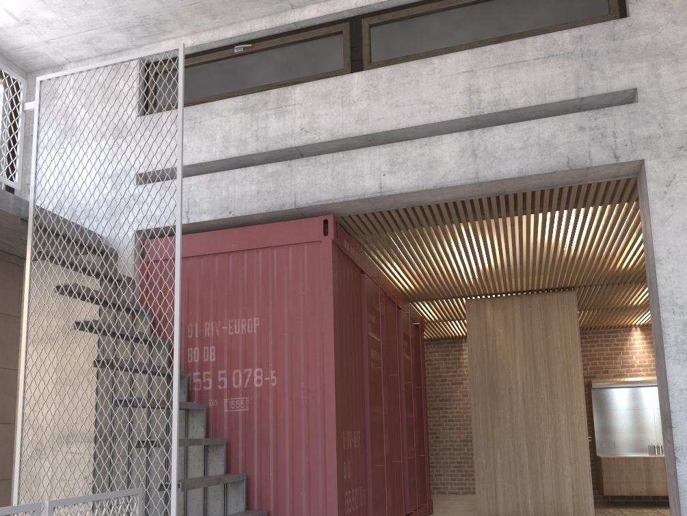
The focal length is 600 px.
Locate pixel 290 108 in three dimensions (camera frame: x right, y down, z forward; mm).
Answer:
(-462, -1292, 5523)

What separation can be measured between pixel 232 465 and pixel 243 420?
1.27ft

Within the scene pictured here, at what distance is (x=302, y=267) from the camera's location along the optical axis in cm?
521

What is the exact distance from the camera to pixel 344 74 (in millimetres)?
5537

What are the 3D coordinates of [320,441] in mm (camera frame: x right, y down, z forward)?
(-191, 1487, 4746)

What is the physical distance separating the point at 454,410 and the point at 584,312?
11.3ft

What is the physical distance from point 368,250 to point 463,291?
235 cm

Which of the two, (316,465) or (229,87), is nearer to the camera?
(316,465)

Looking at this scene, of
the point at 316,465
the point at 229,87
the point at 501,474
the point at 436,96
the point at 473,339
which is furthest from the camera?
the point at 473,339

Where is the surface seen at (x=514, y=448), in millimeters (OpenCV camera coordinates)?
(2297, 2538, 7763)

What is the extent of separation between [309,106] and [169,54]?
65.3 inches

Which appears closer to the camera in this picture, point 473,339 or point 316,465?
point 316,465

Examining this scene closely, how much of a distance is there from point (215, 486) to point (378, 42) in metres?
4.05

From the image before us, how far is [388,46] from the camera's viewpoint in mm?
5516

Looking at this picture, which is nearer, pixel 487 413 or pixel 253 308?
pixel 253 308

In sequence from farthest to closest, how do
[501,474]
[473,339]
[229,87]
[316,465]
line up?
1. [473,339]
2. [501,474]
3. [229,87]
4. [316,465]

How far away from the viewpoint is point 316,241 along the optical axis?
5223 millimetres

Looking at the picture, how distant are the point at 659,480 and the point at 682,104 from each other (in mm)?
7565

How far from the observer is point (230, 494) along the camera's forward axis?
4.72 meters

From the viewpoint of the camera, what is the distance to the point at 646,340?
37.1 ft

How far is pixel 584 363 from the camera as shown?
11.5m

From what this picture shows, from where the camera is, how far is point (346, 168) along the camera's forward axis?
17.1 ft

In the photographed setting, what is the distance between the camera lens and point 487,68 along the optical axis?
5072 mm
